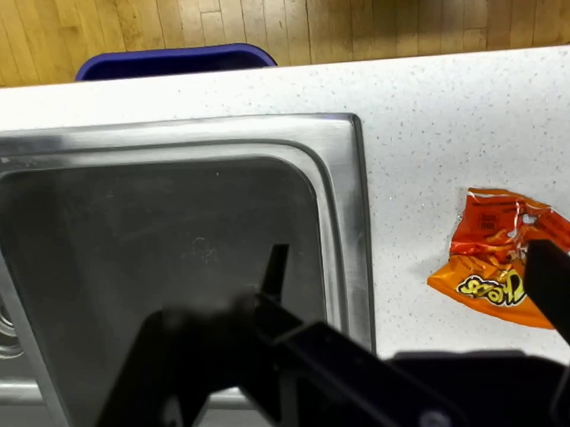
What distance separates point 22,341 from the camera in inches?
22.18

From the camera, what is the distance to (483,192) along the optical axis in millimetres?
377

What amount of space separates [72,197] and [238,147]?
11.91 inches

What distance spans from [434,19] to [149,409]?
1236 mm

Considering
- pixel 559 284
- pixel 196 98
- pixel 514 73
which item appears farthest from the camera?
pixel 196 98

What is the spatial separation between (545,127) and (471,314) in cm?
19.9

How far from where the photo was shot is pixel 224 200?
1.900 ft

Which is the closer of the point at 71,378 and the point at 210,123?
the point at 210,123

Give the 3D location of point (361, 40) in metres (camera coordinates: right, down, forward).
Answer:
(0.210, -0.474, 1.163)

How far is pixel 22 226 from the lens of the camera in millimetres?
542

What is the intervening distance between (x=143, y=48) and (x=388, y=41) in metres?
0.700

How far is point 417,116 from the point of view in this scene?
0.373m

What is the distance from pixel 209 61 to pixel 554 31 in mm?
910

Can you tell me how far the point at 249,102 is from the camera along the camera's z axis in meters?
0.397

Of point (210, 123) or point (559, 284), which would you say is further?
point (210, 123)

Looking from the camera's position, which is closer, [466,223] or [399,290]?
[466,223]

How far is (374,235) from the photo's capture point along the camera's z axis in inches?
16.64

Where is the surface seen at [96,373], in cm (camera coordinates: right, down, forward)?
(-26.8, 23.0, 65.3)

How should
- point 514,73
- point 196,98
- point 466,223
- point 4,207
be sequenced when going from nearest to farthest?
point 514,73
point 466,223
point 196,98
point 4,207

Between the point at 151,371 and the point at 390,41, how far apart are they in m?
1.211

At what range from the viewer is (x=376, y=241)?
1.393 ft

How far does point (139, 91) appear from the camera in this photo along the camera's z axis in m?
0.412

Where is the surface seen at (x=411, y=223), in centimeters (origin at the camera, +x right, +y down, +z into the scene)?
(12.3, 1.0, 41.1)
